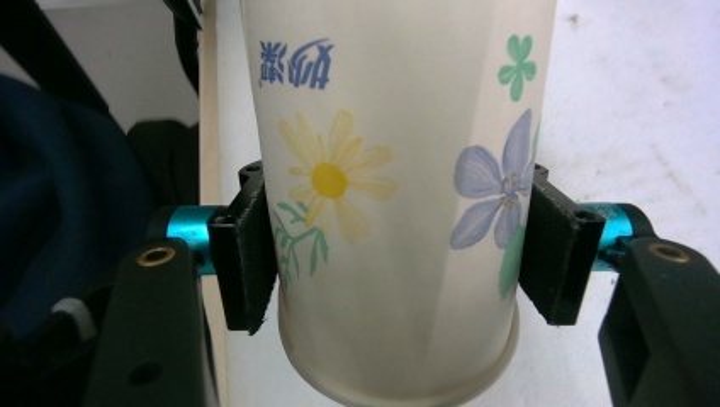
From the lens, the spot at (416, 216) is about 7 centimetres away.
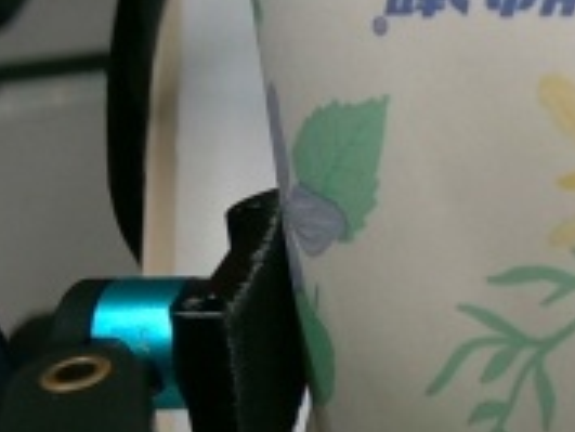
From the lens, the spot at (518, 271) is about 7 centimetres away.
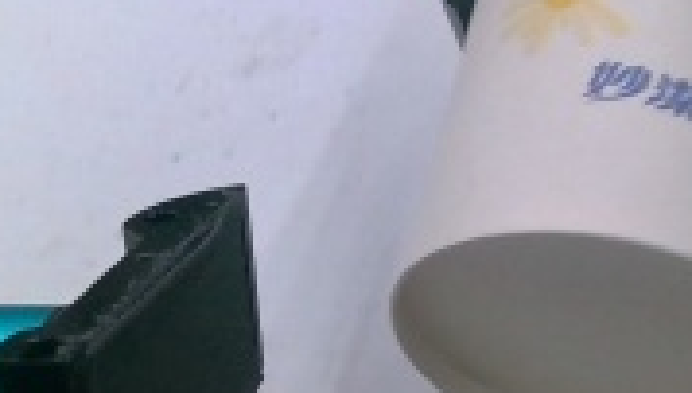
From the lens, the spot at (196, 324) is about 9 centimetres away.
